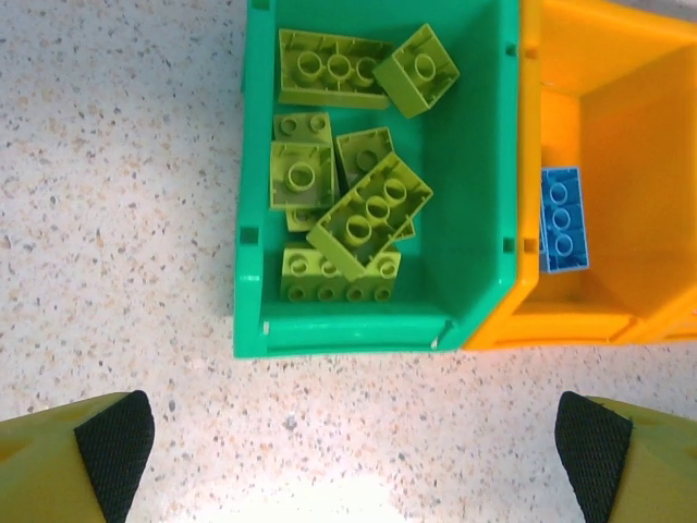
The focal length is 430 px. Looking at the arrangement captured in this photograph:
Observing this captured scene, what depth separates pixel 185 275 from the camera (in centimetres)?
22.5

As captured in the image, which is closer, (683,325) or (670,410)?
(683,325)

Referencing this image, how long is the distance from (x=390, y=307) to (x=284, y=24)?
6.26 inches

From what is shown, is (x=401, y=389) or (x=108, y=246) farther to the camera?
(x=401, y=389)

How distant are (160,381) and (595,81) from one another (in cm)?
31.5

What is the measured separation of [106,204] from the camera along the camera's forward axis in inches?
8.48

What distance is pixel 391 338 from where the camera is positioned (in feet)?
0.711

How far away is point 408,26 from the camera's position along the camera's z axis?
0.216 m

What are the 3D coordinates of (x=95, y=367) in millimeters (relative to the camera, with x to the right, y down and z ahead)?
(-128, 54, 212)

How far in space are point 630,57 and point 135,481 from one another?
301 millimetres

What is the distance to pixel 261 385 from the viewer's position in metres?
0.235

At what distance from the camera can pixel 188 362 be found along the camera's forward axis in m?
0.225

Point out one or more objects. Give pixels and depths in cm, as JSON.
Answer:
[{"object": "green bin", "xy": [359, 332], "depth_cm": 20.9}, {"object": "orange bin", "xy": [610, 316], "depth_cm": 24.6}, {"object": "blue lego", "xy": [563, 218], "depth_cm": 26.3}]

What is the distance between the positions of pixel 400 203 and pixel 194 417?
158mm

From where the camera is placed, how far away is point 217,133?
231 millimetres

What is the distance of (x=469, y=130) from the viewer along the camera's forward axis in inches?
8.22

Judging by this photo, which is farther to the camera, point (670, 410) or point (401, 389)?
point (670, 410)

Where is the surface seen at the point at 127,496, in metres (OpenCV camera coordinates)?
(-0.045, 0.048, 0.085)
